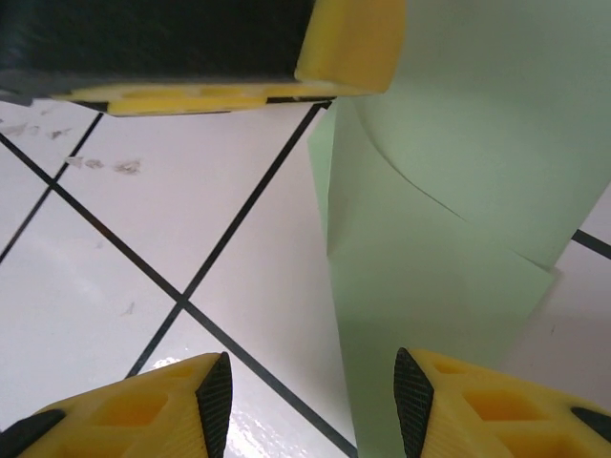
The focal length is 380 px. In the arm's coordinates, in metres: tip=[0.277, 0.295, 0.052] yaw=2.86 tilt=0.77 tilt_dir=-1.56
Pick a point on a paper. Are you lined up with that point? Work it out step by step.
Paper: at (493, 116)
Where the gripper would land if lowered vertically: (345, 361)
Error right in the image ≈ 0.058 m
Error up in the image ≈ 0.083 m
Image right, in the arm's axes = (cos(yaw), sin(yaw)) = (cos(2.86), sin(2.86)) = (-0.961, 0.278)
Image up, in the arm's axes = (-sin(yaw), cos(yaw)) = (-0.278, -0.961)
Move = error right × image right + error up × image up = 0.058 × (-0.961, 0.278) + 0.083 × (-0.278, -0.961) = (-0.079, -0.064) m
Goal = tip + move = (0.277, 0.295) + (-0.079, -0.064) = (0.198, 0.231) m
Length of the move = √((-0.079)² + (-0.064)²) = 0.102 m
Lined up (within 0.02 m)? 0.102 ≥ 0.02, so no
